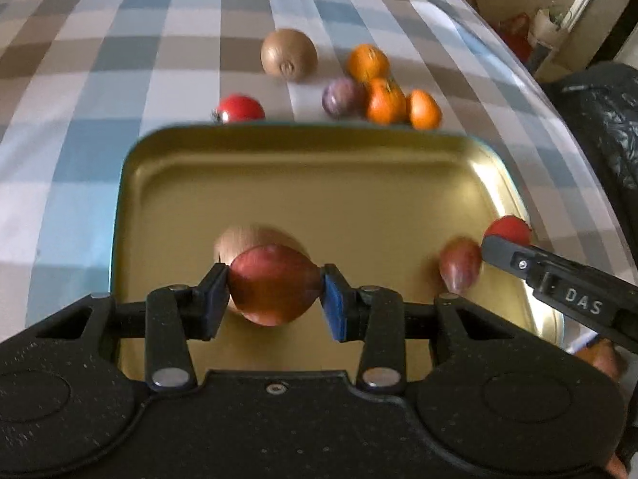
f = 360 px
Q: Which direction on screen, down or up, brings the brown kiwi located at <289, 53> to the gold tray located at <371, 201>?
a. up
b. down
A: b
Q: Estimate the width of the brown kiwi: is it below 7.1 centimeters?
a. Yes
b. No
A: a
